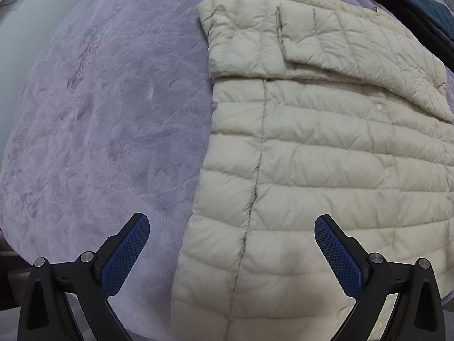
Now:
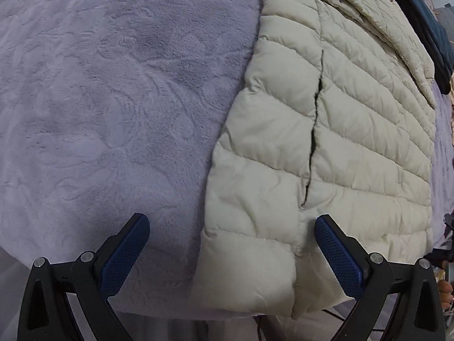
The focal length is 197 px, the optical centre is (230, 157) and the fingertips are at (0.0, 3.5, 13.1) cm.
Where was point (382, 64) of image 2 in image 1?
[358, 119]
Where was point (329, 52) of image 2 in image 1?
[269, 152]
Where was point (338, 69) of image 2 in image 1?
[278, 167]
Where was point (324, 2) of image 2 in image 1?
[275, 81]
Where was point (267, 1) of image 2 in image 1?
[212, 116]
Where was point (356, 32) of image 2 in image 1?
[316, 99]
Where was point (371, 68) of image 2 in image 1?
[334, 139]
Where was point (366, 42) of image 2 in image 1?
[330, 104]
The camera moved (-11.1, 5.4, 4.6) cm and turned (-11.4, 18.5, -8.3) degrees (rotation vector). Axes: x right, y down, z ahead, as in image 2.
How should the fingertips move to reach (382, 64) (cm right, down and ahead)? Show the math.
Match in image 1: (358, 119)
Lens distortion: too large to triangulate
Estimated depth ≈ 18.1 cm
Right of the camera ≈ 20.2 cm
Down from the camera ≈ -12.4 cm
Offset = (right, down, depth) - fingertips = (20.2, -12.4, 18.1) - (0.0, 3.5, 13.1) = (20.2, -15.9, 5.0) cm
Would the fingertips close on that exact spot? no
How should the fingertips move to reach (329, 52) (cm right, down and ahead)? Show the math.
Match in image 1: (269, 152)
Lens distortion: too large to triangulate
Estimated depth ≈ 14.7 cm
Right of the camera ≈ 9.2 cm
Down from the camera ≈ -9.8 cm
Offset = (right, down, depth) - fingertips = (9.2, -9.8, 14.7) - (0.0, 3.5, 13.1) = (9.2, -13.3, 1.6) cm
Would the fingertips close on that exact spot? no
